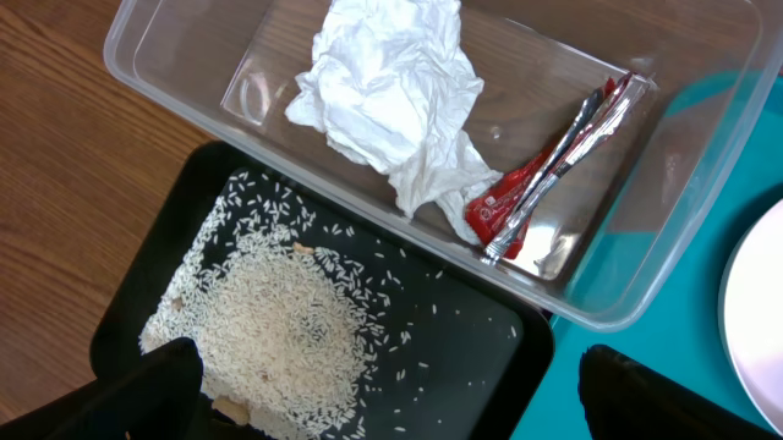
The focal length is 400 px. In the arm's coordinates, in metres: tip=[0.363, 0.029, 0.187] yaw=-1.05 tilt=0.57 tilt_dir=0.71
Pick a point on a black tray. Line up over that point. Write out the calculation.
Black tray: pixel (463, 342)
Spot straight below the gripper: (422, 294)
Gap right in the image ≈ 0.029 m
Gap up in the image ≈ -0.033 m
Image right, in the arm's axes = (cos(yaw), sin(yaw)) = (cos(-1.05), sin(-1.05)) = (0.498, -0.867)
Image up, in the arm's axes = (-sin(yaw), cos(yaw)) = (0.867, 0.498)
Move = gap right × image right + gap up × image up = 0.029 × (0.498, -0.867) + (-0.033) × (0.867, 0.498) = (-0.014, -0.042) m
Target = tip + move = (0.363, 0.029) + (-0.014, -0.042) = (0.349, -0.013) m
Length of the move = √((-0.014)² + (-0.042)²) = 0.044 m
Lined up before moving (within 0.02 m)? 0.044 ≥ 0.02, so no
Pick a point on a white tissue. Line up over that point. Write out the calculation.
White tissue: pixel (389, 86)
Spot straight below the gripper: (422, 294)
Gap right in the image ≈ -0.021 m
Gap up in the image ≈ 0.141 m
Image right, in the arm's axes = (cos(yaw), sin(yaw)) = (cos(-1.05), sin(-1.05)) = (0.498, -0.867)
Image up, in the arm's axes = (-sin(yaw), cos(yaw)) = (0.867, 0.498)
Move = gap right × image right + gap up × image up = -0.021 × (0.498, -0.867) + 0.141 × (0.867, 0.498) = (0.112, 0.088) m
Target = tip + move = (0.363, 0.029) + (0.112, 0.088) = (0.475, 0.117) m
Length of the move = √(0.112² + 0.088²) = 0.142 m
Lined up before moving (within 0.02 m)? 0.142 ≥ 0.02, so no
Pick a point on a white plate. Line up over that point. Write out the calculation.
White plate: pixel (751, 298)
Spot straight below the gripper: (422, 294)
Gap right in the image ≈ 0.206 m
Gap up in the image ≈ 0.003 m
Image right, in the arm's axes = (cos(yaw), sin(yaw)) = (cos(-1.05), sin(-1.05)) = (0.498, -0.867)
Image up, in the arm's axes = (-sin(yaw), cos(yaw)) = (0.867, 0.498)
Move = gap right × image right + gap up × image up = 0.206 × (0.498, -0.867) + 0.003 × (0.867, 0.498) = (0.105, -0.177) m
Target = tip + move = (0.363, 0.029) + (0.105, -0.177) = (0.468, -0.148) m
Length of the move = √(0.105² + (-0.177)²) = 0.206 m
Lined up before moving (within 0.02 m)? 0.206 ≥ 0.02, so no
